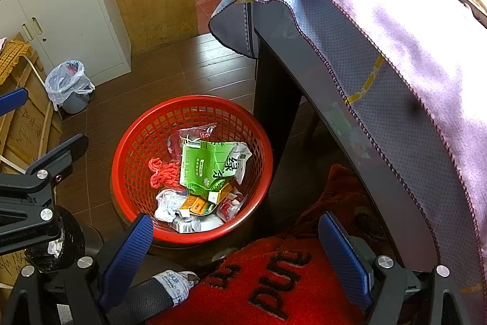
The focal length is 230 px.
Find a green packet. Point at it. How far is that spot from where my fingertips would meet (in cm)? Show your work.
Where the fingertips would meet: pixel (238, 216), depth ≈ 12.9 cm
Green packet: pixel (208, 164), depth ≈ 29.3 cm
Ahead = object depth − fingertip depth = 29.3 − 12.9 = 16.4 cm
Right of the fingertips ≈ -3.8 cm
Down from the fingertips ≈ -2.3 cm
Total distance = √(ahead² + right² + down²) = √(16.4² + (-3.8)² + (-2.3)²) = 17.0 cm
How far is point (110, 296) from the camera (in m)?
0.06
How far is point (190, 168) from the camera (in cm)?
29.5
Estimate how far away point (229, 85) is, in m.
1.15
